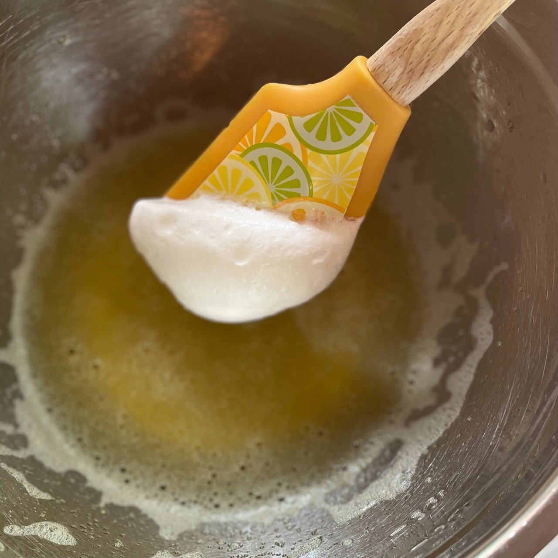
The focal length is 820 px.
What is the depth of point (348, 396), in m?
0.287
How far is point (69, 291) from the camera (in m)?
0.300
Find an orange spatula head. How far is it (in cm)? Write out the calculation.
Location: (304, 147)
Edges: (167, 193), (409, 113)
Apparent span = √((409 − 167)² + (193 − 113)²) = 255 px
True span ≈ 7.5 cm
Distance from the camera = focal length × true span / apparent span = 820 × 7.5 / 255 = 24.1 cm
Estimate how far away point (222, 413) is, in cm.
28.6
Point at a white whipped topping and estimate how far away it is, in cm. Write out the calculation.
Location: (238, 254)
Edges: (134, 243), (342, 266)
Apparent span = √((342 − 134)² + (266 − 243)²) = 209 px
True span ≈ 6.4 cm
Distance from the camera = focal length × true span / apparent span = 820 × 6.4 / 209 = 25.1 cm
